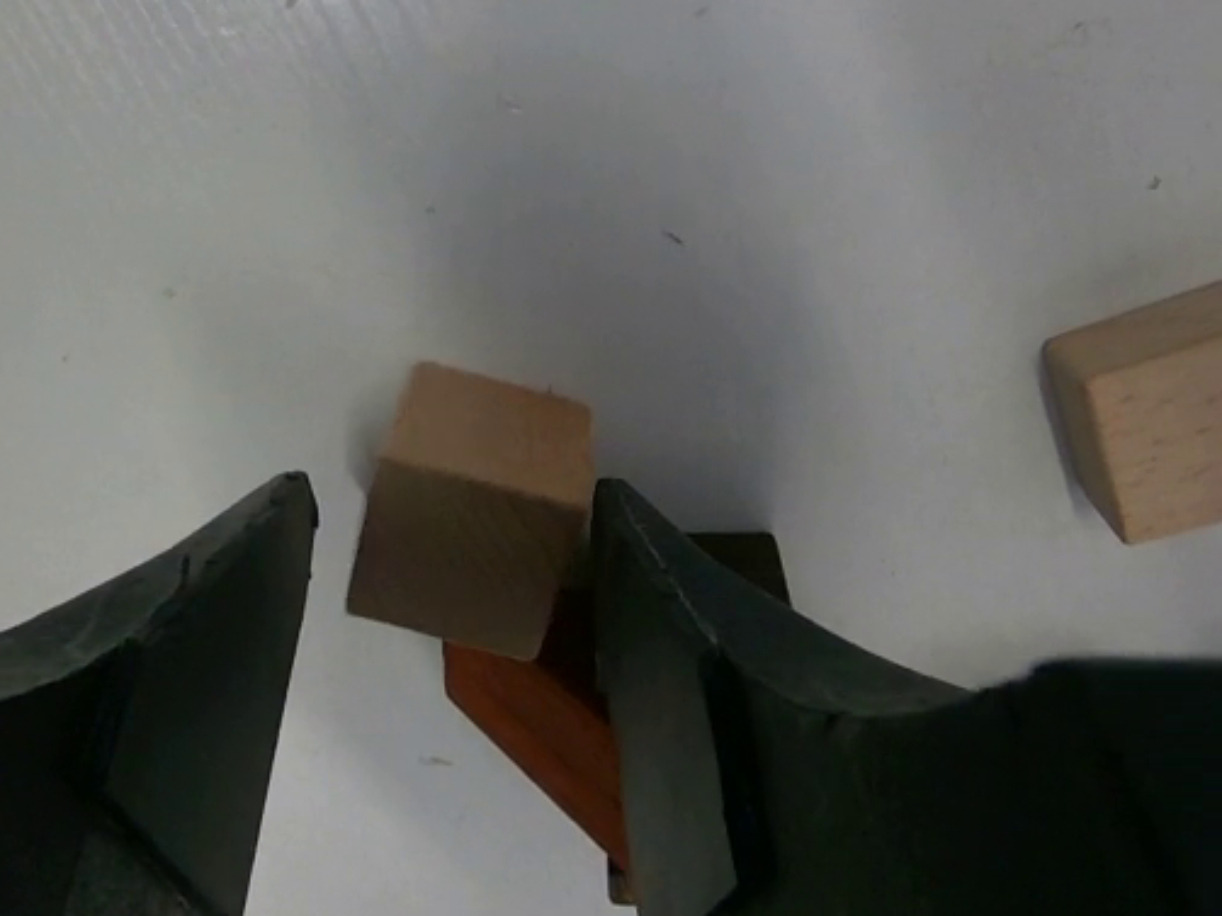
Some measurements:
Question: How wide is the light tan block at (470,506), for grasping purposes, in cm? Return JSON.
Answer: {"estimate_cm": 3.1}

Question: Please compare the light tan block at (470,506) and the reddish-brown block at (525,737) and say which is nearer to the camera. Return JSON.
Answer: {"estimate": "light tan block"}

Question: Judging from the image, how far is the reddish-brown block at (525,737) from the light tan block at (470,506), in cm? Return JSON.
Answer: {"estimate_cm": 5.1}

